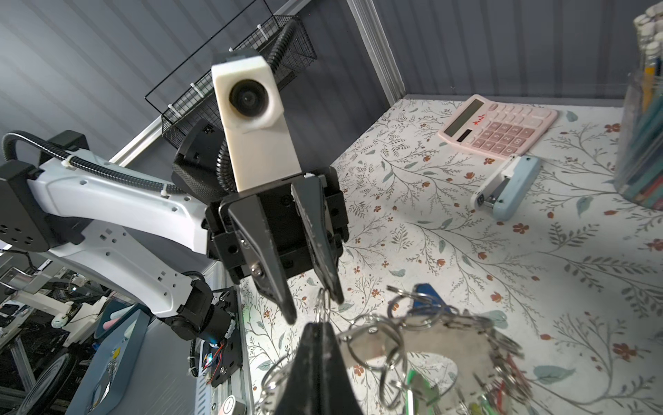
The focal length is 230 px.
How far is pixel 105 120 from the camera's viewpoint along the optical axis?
55.3 cm

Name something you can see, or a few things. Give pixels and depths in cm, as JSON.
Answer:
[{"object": "light blue stapler", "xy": [509, 187], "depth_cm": 33.1}, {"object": "pink calculator", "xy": [498, 123], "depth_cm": 42.5}]

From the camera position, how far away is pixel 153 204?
0.268m

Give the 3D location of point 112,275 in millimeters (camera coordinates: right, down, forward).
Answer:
(-313, 104, 351)

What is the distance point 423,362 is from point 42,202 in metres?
0.476

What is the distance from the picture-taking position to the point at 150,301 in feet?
1.292

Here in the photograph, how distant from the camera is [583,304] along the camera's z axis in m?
0.240

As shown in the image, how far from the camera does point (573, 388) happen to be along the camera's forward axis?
0.211 metres

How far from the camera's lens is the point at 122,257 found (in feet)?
1.165

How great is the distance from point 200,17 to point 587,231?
2.594 feet

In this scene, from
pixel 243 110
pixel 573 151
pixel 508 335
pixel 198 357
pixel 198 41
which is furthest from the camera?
pixel 198 41

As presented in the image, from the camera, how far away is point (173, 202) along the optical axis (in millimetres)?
274

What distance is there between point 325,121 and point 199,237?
23.00 inches

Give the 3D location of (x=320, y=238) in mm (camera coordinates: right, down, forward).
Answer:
(1, 18, 123)

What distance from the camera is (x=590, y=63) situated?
373 mm

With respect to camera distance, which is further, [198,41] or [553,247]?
[198,41]

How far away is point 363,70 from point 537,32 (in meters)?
0.437

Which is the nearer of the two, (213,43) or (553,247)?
(553,247)
